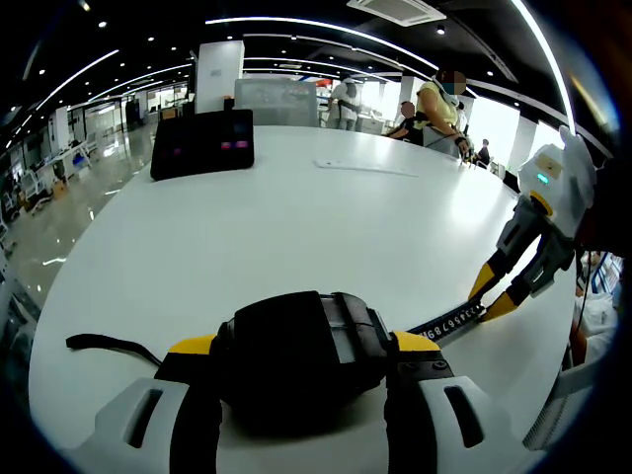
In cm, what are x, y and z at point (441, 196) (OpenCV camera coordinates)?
(33.1, -11.5, 45.1)

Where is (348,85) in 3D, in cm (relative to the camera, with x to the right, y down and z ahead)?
(49.6, -213.6, 226.2)

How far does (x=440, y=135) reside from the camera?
3.791 ft

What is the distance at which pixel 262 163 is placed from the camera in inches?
17.49

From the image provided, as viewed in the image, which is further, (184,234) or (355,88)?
(355,88)

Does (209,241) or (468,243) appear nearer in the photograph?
(209,241)

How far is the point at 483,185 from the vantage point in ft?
2.37

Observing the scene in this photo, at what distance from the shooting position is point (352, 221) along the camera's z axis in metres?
0.29

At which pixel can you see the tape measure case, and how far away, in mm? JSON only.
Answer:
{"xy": [297, 375], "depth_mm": 61}

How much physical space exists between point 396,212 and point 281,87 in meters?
0.99

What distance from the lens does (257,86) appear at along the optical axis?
0.84 m

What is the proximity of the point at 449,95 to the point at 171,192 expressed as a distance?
5.645ft

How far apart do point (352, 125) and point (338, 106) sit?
14.05 inches

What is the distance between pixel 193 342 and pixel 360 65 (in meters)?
7.39

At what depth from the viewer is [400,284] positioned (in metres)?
0.21

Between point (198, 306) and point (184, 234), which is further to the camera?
point (184, 234)

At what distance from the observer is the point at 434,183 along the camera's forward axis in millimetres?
521

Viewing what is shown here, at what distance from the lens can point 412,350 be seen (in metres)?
0.08
